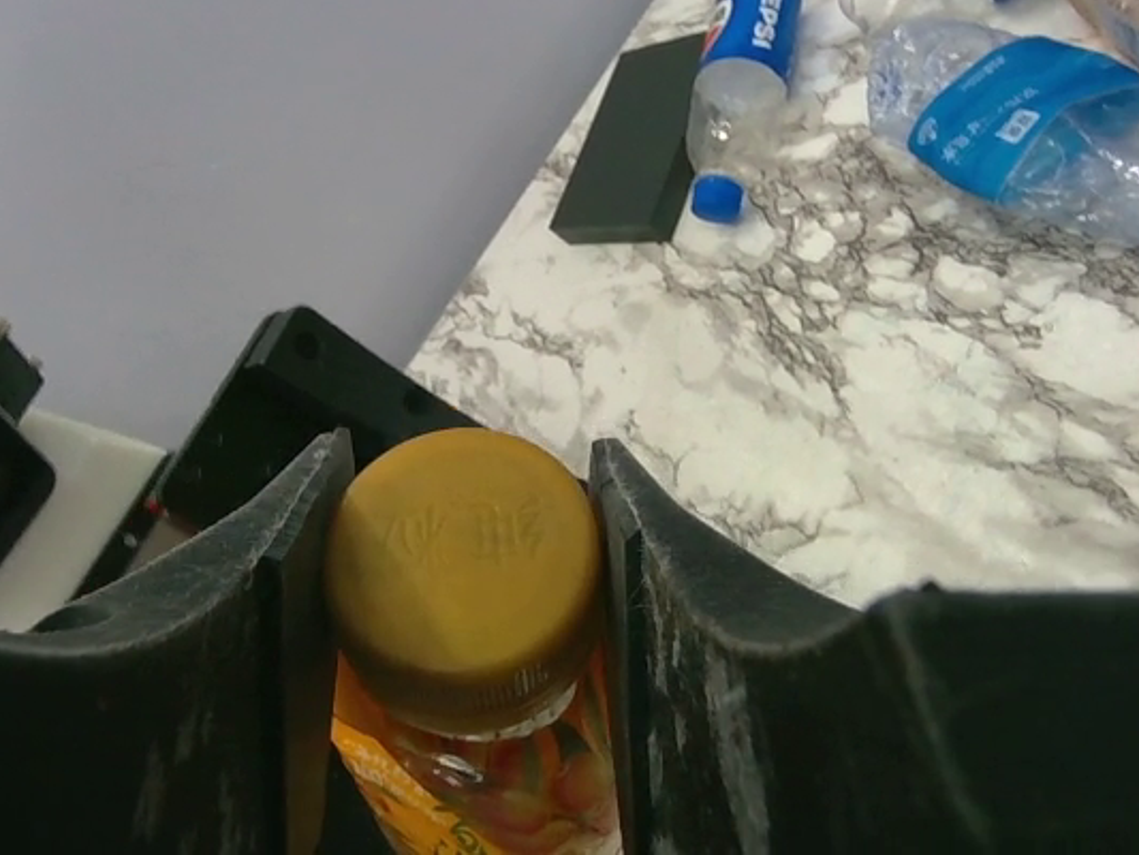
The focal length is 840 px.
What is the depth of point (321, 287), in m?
0.71
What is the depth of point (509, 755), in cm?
13.2
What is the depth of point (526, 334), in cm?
62.6
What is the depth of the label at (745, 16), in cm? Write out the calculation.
Actual span ≈ 5.1 cm
Endpoints: (715, 10), (795, 26)
Apparent span = sqrt((795 - 715)^2 + (26 - 10)^2) = 82 px
Depth = focal length * actual span / apparent span = 840 * 5.1 / 82 = 52.2 cm
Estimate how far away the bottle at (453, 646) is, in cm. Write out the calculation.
Actual span ≈ 3.5 cm
Endpoints: (342, 653), (600, 637)
Apparent span = sqrt((600 - 342)^2 + (653 - 637)^2) = 258 px
Depth = focal length * actual span / apparent span = 840 * 3.5 / 258 = 11.4 cm
